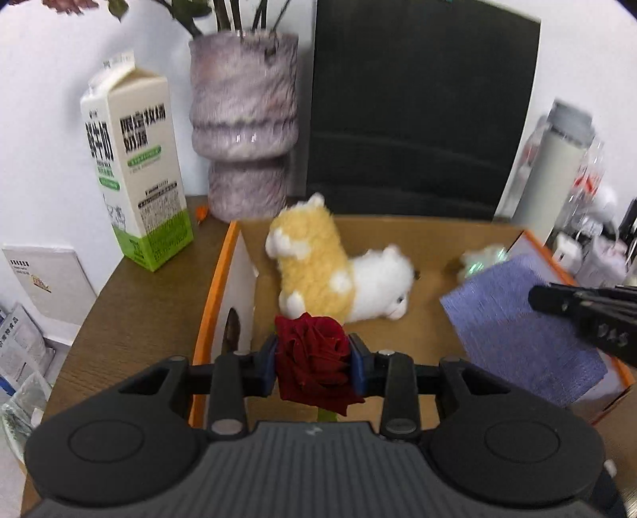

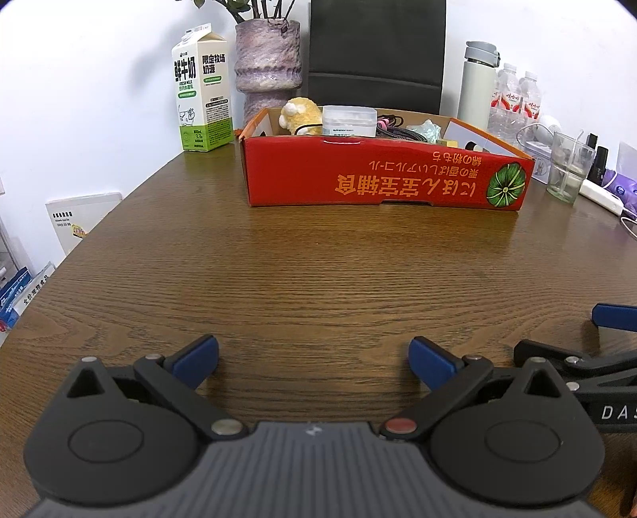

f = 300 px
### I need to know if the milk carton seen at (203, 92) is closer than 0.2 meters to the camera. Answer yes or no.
no

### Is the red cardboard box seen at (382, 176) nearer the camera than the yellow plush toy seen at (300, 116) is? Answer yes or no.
yes

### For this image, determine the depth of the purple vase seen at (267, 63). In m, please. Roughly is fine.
It's roughly 0.43 meters from the lens.

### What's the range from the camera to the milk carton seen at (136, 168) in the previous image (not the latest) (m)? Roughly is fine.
Estimated at 0.23 meters.

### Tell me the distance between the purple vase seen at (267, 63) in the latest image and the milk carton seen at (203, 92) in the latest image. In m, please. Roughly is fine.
The distance is about 0.13 meters.

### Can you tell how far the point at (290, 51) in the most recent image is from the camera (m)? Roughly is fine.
Depth: 0.44 meters.

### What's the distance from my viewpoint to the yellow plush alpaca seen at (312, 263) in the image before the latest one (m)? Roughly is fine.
0.22 meters, roughly.

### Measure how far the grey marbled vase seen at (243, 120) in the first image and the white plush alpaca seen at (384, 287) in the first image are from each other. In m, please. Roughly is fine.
Close to 0.21 meters.

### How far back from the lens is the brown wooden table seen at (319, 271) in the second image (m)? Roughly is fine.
0.21 meters or so.

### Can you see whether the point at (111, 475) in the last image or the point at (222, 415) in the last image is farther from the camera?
The point at (222, 415) in the last image, I'd say.

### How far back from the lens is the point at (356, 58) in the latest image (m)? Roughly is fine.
Depth: 0.44 meters.

